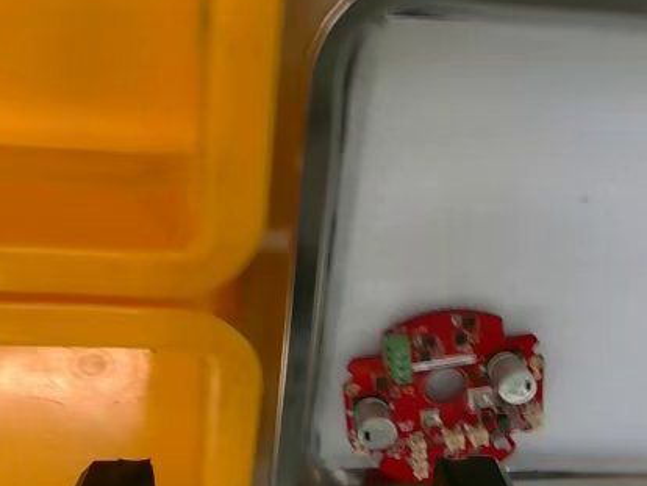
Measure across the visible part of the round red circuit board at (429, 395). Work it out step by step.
True size ≈ 9.3 cm
Edges: (346, 419), (543, 364)
Apparent size = √((543 − 346)² + (419 − 364)²) = 205 px
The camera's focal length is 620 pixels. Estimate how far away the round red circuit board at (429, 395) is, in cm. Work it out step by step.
Distance = focal length × true size / apparent size = 620 × 9.3 / 205 = 28.1 cm
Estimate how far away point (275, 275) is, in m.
0.253
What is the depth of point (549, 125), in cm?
23.7
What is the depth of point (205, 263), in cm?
17.5
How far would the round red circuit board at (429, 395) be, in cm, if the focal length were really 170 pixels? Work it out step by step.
Distance = focal length × true size / apparent size = 170 × 9.3 / 205 = 7.7 cm
